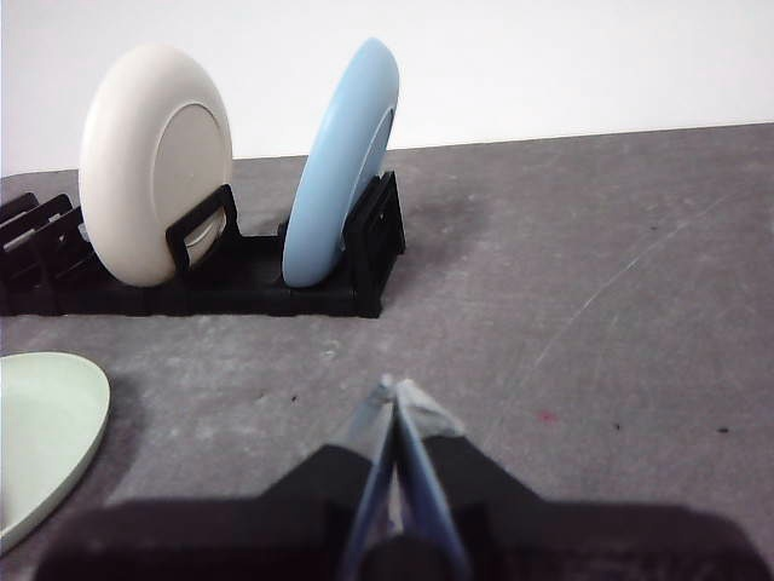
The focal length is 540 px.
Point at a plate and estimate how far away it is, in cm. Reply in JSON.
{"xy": [157, 136], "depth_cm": 39.8}
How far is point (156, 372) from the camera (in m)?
0.401
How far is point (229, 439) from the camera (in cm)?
33.1
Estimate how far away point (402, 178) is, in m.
0.679
